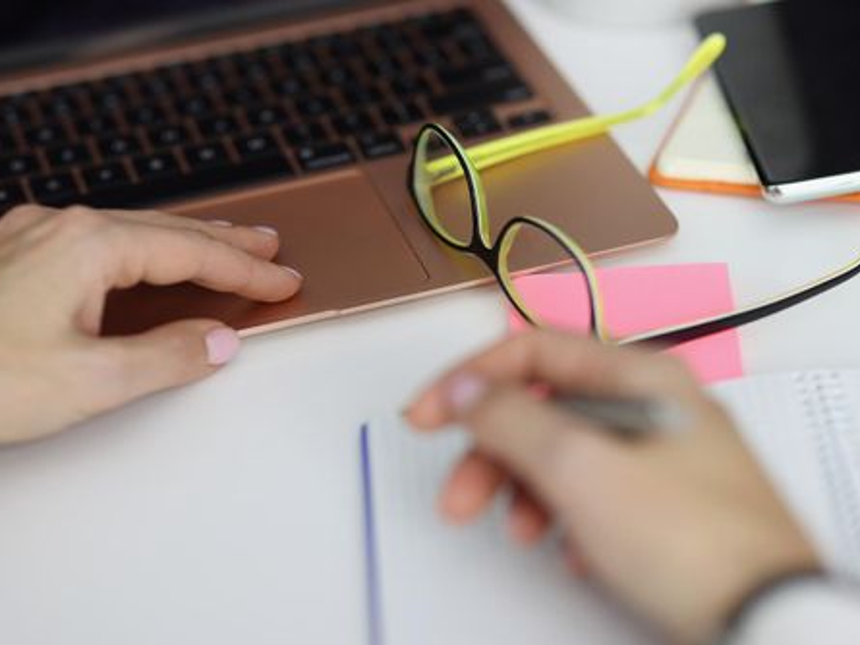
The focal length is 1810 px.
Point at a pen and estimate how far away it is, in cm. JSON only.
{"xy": [627, 414], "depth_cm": 48.5}
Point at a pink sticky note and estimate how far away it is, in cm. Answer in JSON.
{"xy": [646, 308], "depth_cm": 61.2}
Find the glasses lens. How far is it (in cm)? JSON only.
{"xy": [443, 190], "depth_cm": 65.1}
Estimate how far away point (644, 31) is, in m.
0.742
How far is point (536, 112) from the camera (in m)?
0.682
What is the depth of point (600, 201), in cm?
64.3
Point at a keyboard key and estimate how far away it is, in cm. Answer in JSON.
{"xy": [480, 97], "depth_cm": 69.0}
